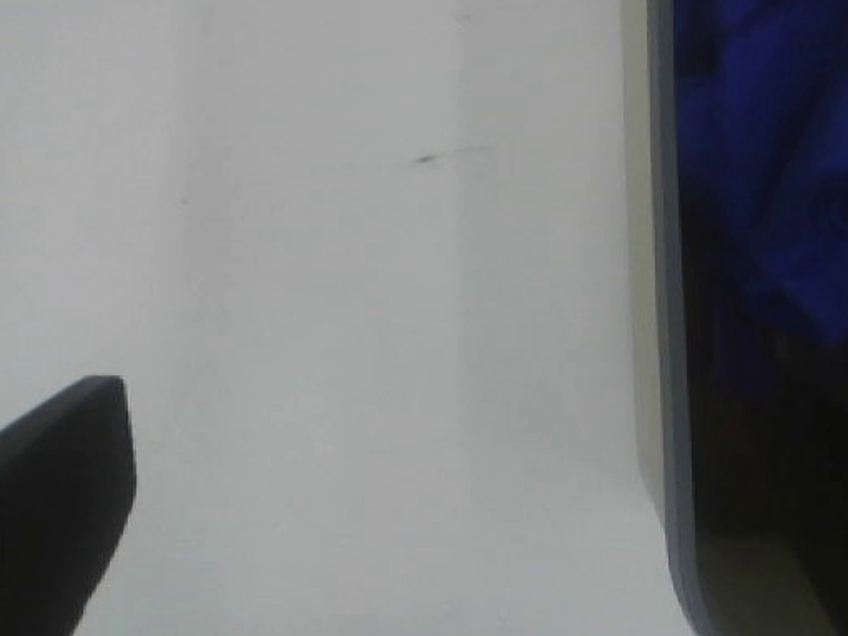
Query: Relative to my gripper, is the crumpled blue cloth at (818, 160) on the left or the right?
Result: Going by the photo, right.
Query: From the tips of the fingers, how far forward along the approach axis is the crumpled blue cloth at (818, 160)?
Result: Close to 24.6 centimeters.
